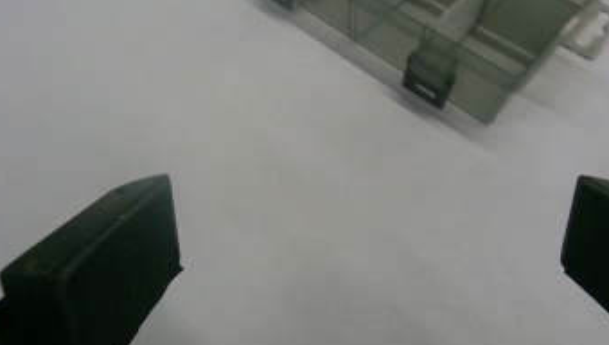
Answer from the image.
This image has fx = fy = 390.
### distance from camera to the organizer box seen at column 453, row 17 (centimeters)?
19.8

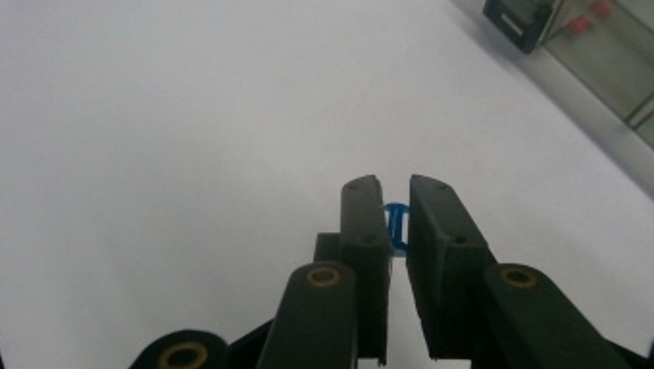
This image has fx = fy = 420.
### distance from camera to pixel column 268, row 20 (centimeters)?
19.7

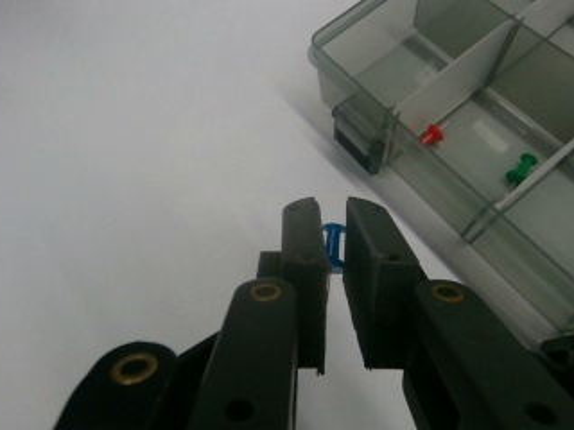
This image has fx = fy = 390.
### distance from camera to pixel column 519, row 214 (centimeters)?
16.0

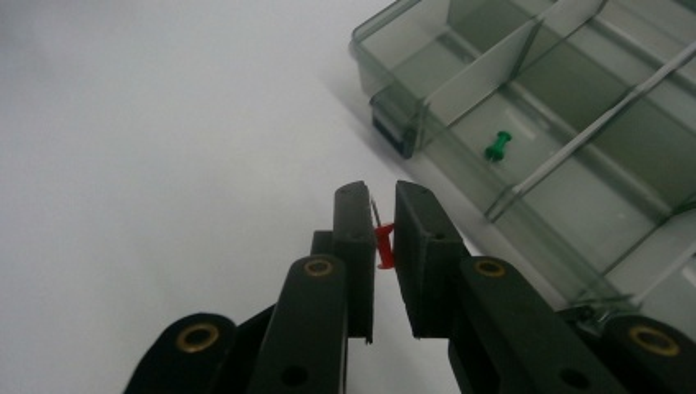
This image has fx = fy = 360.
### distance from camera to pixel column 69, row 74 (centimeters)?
22.6

